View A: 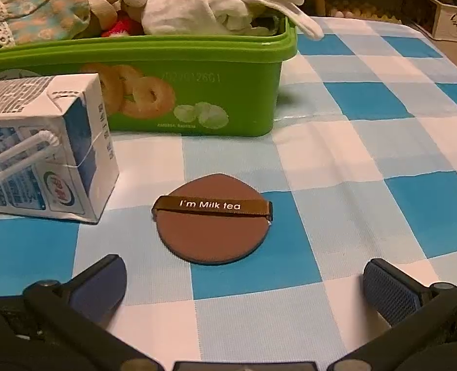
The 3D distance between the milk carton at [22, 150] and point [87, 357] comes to 11.7 cm.
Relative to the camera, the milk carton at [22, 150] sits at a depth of 14.6 cm.
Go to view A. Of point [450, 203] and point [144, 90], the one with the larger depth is point [144, 90].
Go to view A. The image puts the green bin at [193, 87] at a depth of 20.1 cm.
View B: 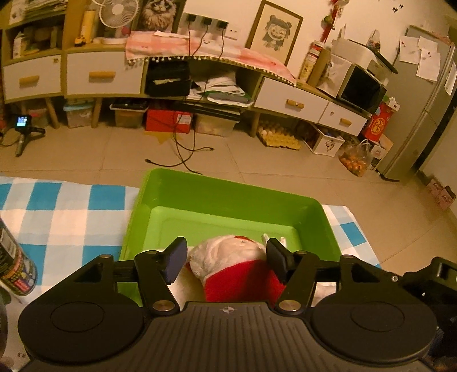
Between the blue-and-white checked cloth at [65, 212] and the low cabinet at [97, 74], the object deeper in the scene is the low cabinet.
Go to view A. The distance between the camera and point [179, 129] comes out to 22.5 cm.
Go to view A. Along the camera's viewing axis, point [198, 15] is 21.5 cm out.
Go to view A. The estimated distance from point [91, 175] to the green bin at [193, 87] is 7.7 cm.
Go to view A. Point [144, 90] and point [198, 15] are 6.2 cm apart.
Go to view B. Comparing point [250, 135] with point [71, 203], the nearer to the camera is point [71, 203].
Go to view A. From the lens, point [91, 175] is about 16.5 cm away.
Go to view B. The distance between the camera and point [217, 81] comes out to 93.9 cm.
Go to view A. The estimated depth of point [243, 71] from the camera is 19.0 cm.
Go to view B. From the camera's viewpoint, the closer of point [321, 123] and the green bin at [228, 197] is the green bin at [228, 197].
